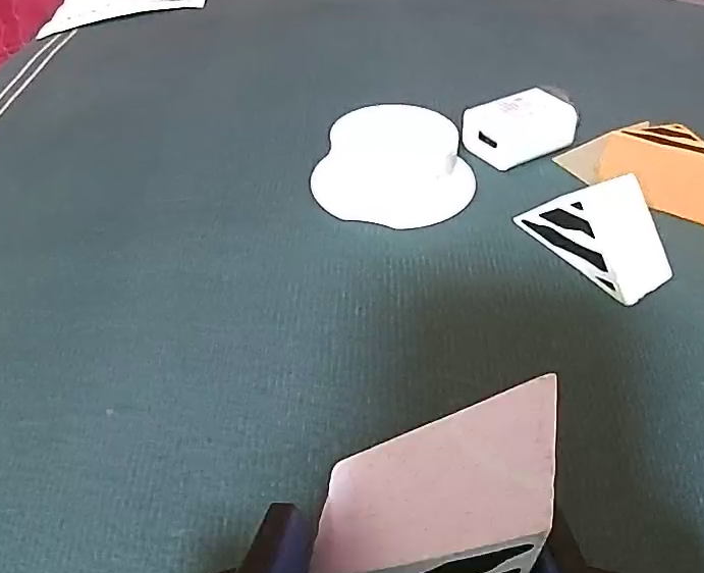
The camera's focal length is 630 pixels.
The white striped wedge at (605, 236) sits 197 mm from the camera.
The range from the camera to the white charger at (519, 128) is 249 mm.
The white round cap at (391, 164) appears at a camera distance of 224 mm.
